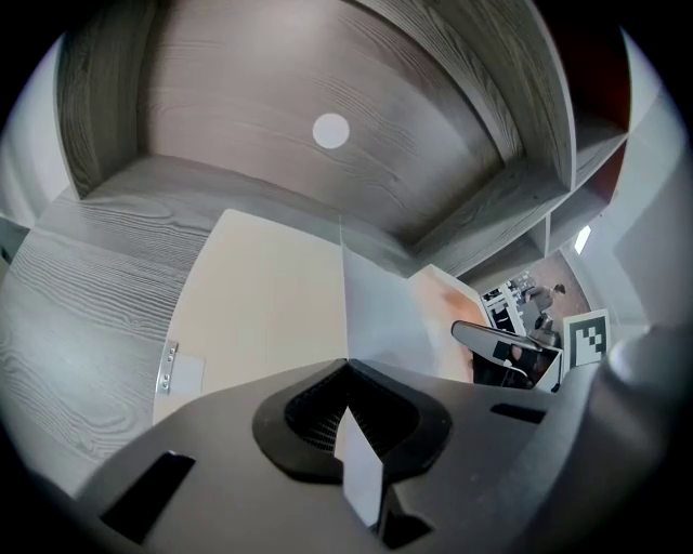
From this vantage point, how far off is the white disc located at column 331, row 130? 18.0 centimetres
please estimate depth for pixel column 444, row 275 27.0 centimetres
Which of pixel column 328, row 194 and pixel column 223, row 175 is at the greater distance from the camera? pixel column 328, row 194
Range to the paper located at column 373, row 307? 19.7 centimetres
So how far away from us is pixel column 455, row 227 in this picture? 30.7 centimetres
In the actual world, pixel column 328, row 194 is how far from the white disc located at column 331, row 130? 10.4 centimetres
